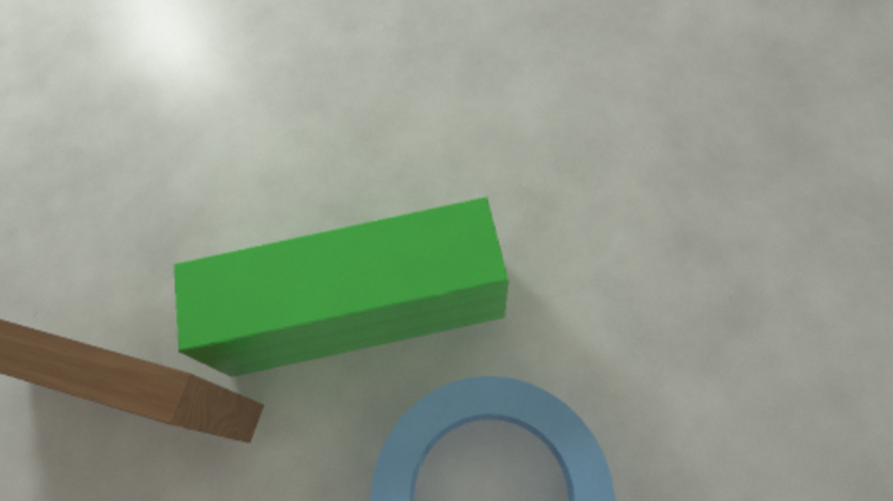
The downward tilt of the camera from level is 69 degrees.
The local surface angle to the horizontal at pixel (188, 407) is 89 degrees.
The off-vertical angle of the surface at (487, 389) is 90 degrees.
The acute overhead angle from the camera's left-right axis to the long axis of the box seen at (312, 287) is 12 degrees.
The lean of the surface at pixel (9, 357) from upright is 90 degrees.
